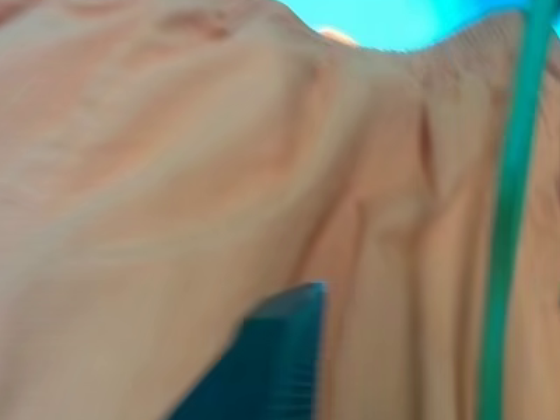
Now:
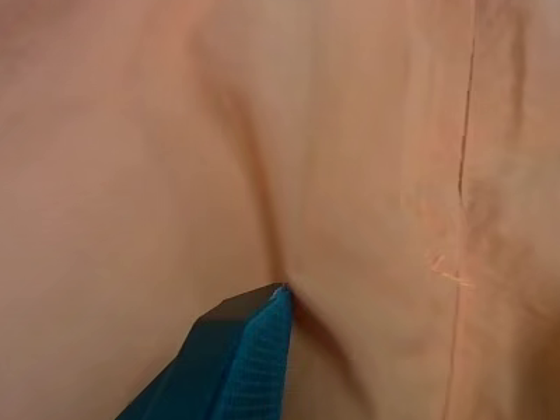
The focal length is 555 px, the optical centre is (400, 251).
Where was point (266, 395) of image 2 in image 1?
on the gripper
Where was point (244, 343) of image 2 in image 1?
on the gripper
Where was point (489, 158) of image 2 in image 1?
out of view
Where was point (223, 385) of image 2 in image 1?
on the gripper
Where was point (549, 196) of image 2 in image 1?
out of view
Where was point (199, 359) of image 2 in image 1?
on the gripper
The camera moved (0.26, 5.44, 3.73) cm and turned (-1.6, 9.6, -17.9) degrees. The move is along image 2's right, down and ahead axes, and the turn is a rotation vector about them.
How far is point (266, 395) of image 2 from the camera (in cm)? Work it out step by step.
Match in image 1: it moves with the camera, so can't triangulate
Estimated depth ~ 8.0 cm
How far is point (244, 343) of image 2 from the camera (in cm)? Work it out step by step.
Match in image 1: it moves with the camera, so can't triangulate
Estimated depth ~ 7.6 cm
